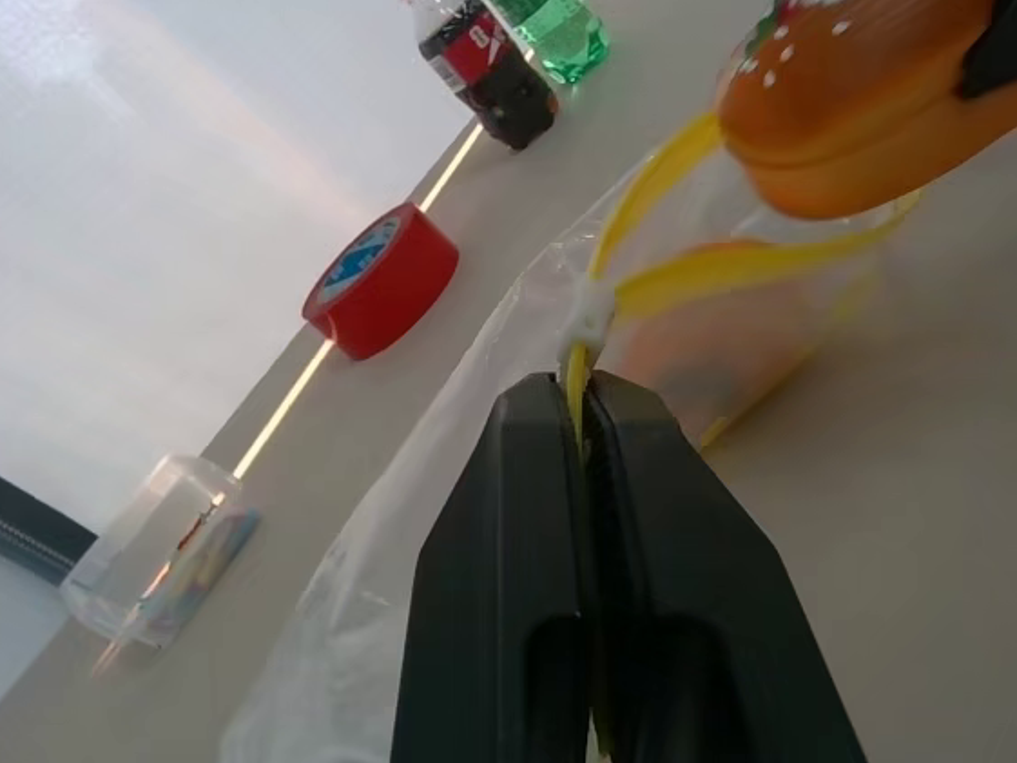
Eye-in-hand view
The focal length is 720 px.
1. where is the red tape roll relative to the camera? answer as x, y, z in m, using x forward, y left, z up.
(0.468, 0.075, 0.031)
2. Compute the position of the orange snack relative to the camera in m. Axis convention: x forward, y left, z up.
(0.141, -0.068, 0.043)
